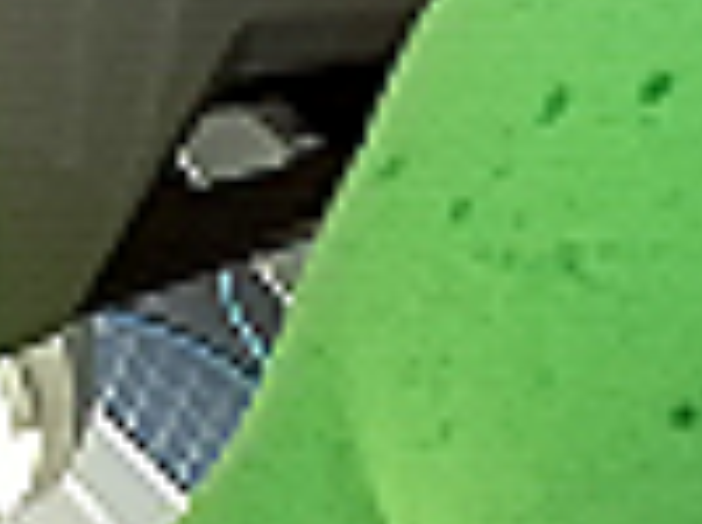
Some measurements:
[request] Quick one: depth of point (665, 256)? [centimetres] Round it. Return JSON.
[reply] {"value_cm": 6}
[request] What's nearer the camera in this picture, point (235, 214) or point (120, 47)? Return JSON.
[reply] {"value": "point (120, 47)"}
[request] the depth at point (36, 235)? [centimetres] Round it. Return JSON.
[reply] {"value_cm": 17}
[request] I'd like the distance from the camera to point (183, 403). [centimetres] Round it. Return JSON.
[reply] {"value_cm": 109}
